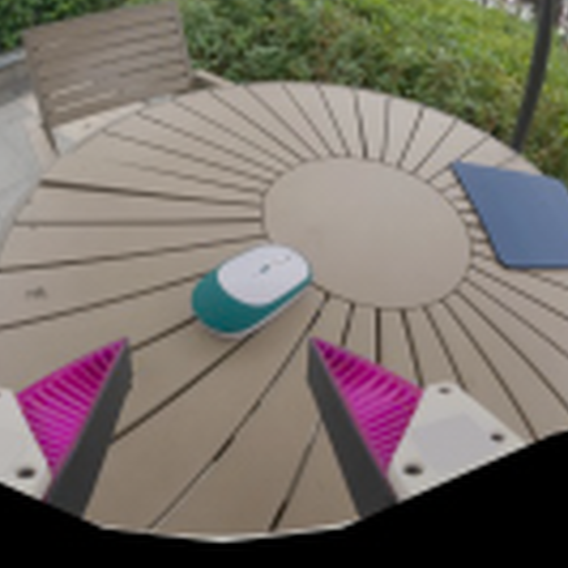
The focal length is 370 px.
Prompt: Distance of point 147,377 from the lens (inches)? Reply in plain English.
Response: Point 147,377 has a depth from the camera of 9.7 in.

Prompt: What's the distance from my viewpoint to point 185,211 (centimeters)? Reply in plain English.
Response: From the lens, point 185,211 is about 36.5 cm away.

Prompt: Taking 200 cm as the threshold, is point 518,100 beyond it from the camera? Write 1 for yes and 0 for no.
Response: 0

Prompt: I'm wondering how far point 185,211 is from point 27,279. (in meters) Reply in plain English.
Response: The real-world distance between point 27,279 and point 185,211 is approximately 0.172 m.

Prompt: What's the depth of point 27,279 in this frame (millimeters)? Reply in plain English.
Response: Seen from the camera, point 27,279 lies at a depth of 278 mm.

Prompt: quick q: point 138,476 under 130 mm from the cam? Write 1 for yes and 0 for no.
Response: 0

